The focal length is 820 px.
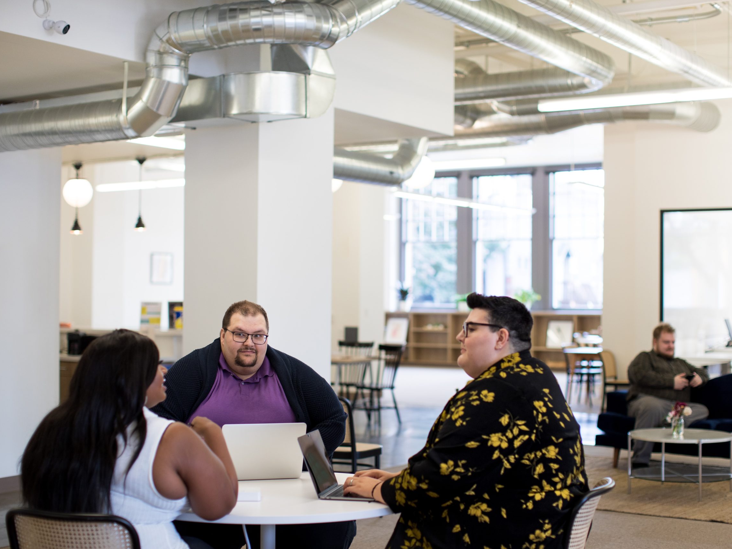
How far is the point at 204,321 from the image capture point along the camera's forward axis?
5.87m

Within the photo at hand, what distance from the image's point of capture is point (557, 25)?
9215mm

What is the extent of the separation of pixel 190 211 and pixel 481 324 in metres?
3.66

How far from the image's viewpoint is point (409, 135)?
788cm

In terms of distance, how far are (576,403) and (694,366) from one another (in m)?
4.17

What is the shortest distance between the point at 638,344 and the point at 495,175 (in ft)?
29.8

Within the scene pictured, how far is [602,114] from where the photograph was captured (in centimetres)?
956

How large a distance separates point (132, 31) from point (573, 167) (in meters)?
13.9

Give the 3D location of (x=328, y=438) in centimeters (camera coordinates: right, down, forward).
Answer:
(-16, 70, 348)

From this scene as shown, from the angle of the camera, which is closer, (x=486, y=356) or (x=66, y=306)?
(x=486, y=356)

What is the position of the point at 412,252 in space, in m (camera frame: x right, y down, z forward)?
(1.10, -0.51, 19.44)

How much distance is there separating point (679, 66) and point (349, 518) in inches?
252

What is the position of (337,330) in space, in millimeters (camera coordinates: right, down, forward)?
(-426, 842, 12235)

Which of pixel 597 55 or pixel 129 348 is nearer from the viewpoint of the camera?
pixel 129 348

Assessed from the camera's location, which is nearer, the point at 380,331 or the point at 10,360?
the point at 10,360

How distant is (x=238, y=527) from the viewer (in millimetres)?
3288

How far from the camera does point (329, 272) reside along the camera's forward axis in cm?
623

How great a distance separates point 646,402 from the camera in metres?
7.12

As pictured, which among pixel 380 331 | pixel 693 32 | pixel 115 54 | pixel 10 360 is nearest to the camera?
pixel 115 54

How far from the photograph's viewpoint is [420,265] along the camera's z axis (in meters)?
19.3

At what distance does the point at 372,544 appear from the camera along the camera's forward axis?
496 cm

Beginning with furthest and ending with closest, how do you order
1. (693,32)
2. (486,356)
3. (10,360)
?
(693,32) > (10,360) > (486,356)

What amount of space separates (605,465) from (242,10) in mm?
5079
